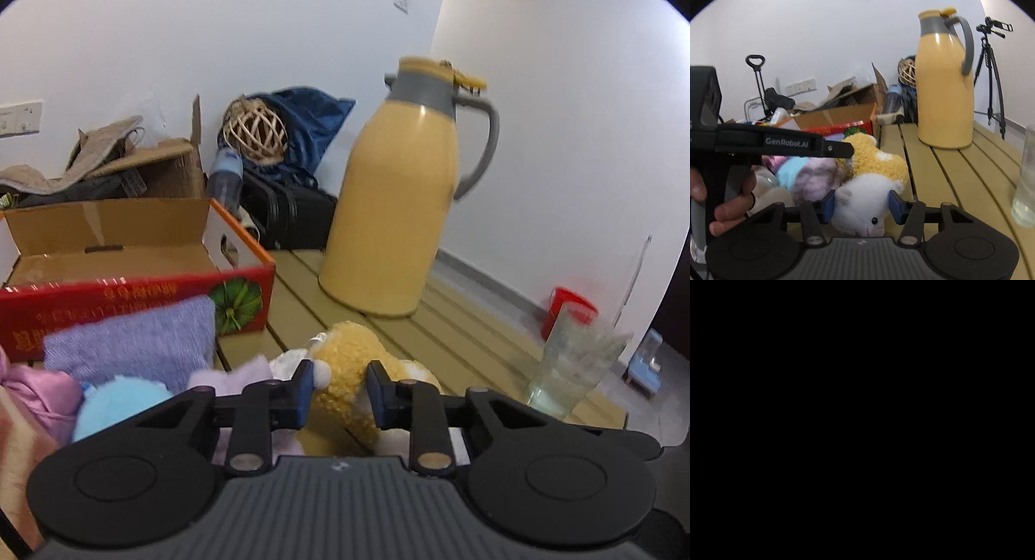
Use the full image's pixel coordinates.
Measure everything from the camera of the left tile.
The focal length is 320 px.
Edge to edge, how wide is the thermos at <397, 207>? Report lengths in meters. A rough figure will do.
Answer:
It measures about 0.13 meters.
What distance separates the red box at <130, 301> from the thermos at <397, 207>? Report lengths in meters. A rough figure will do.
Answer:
Looks like 0.27 meters.
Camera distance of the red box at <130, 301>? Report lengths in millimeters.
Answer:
Approximately 202 millimeters.
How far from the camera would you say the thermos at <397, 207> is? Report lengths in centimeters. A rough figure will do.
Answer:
Looks like 33 centimeters.
